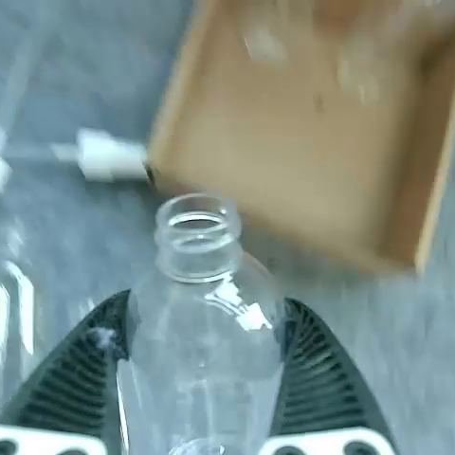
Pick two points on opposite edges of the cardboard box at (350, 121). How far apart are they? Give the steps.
Real size ≈ 16.1 cm
Endpoints: (169, 82), (452, 144)
Size in the image = √((452 − 169)² + (144 − 82)²) = 290 px
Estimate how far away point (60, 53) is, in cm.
28.2
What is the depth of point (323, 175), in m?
0.274
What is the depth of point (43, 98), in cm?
27.5
